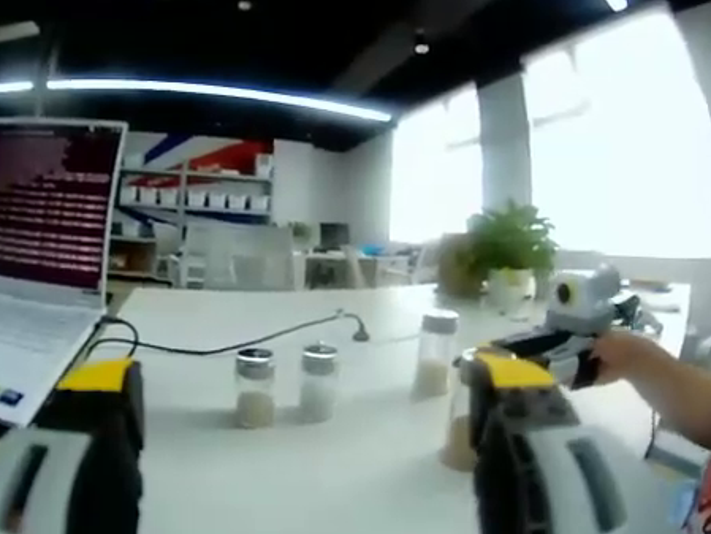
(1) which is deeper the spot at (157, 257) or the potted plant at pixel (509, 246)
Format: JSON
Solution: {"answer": "spot at (157, 257)"}
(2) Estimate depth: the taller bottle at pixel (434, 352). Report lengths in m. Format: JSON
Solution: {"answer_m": 0.46}
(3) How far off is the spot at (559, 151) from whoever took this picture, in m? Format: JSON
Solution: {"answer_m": 2.28}
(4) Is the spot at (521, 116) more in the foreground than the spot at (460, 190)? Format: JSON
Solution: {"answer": true}
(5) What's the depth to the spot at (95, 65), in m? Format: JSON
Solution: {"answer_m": 2.35}
